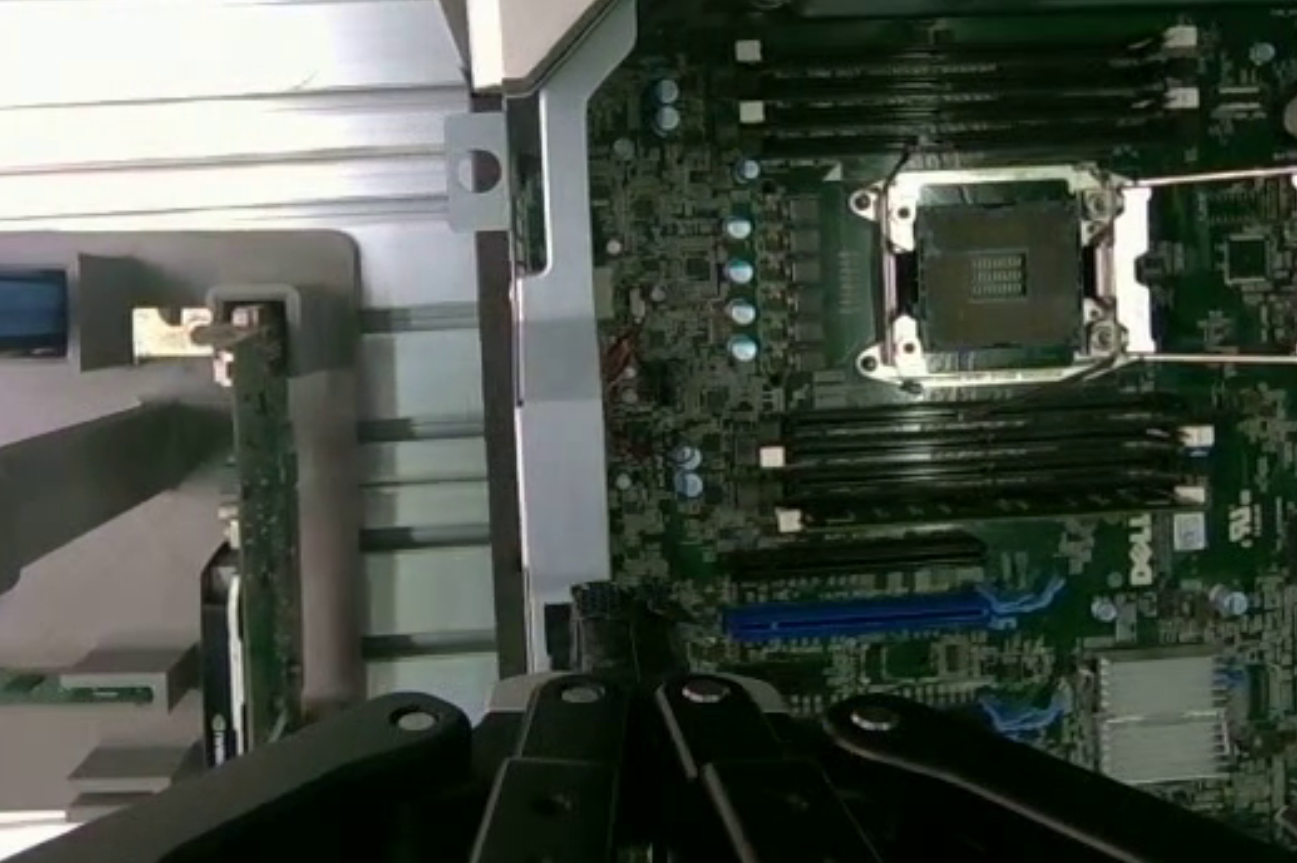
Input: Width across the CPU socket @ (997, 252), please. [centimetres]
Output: 8.2 centimetres
